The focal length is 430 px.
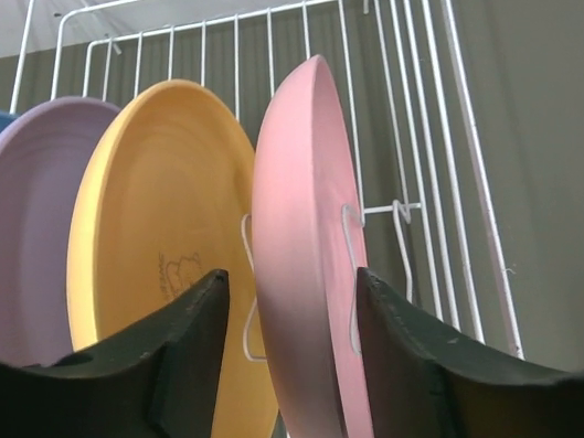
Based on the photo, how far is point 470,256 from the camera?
0.302m

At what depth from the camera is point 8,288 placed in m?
0.184

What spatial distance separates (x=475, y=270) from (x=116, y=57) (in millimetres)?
364

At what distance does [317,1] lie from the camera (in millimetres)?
377

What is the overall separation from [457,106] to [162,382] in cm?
32.0

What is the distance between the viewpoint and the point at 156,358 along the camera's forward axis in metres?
0.076

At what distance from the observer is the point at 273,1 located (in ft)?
1.245

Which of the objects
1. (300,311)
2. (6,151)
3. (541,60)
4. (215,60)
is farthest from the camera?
(215,60)

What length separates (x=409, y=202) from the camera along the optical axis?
0.320 m

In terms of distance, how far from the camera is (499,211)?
30.7cm

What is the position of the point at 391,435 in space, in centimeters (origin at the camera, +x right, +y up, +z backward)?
(2.2, -4.7, -9.4)

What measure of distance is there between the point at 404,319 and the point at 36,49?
0.470 m

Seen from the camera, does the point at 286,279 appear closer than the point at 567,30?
Yes

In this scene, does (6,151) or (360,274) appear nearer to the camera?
(360,274)

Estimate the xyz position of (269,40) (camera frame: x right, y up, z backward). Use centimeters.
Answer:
(-1.9, 15.5, -37.4)

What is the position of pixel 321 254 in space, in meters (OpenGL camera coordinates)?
(0.009, -0.010, -0.124)

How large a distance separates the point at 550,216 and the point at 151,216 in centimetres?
26.6

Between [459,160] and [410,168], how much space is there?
0.037m

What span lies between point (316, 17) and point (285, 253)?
31.5 cm

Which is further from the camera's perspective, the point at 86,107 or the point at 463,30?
the point at 463,30

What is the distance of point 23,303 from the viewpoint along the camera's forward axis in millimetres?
192

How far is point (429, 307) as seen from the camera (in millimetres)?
297

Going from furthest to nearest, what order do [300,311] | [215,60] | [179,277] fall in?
[215,60] > [179,277] > [300,311]
